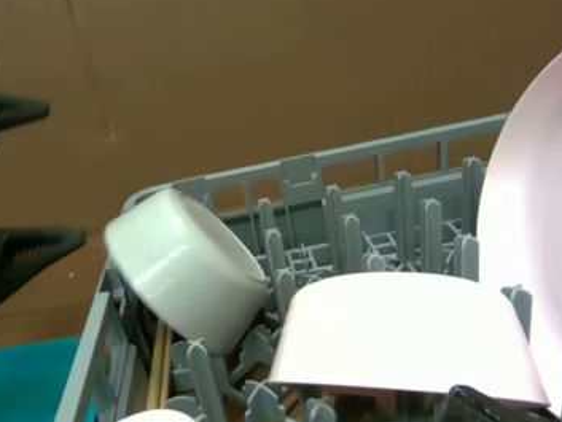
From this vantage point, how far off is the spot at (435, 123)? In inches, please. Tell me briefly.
24.1 inches from the camera.

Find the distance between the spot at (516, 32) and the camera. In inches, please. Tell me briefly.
Depth: 22.9 inches.

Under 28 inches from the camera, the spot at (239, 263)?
yes

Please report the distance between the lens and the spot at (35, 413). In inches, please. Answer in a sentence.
That's 13.6 inches.

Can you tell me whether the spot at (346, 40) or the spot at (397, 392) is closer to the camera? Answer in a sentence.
The spot at (397, 392) is closest.

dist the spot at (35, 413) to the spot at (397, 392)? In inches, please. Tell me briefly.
Estimated: 10.7 inches.

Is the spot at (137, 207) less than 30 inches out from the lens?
yes

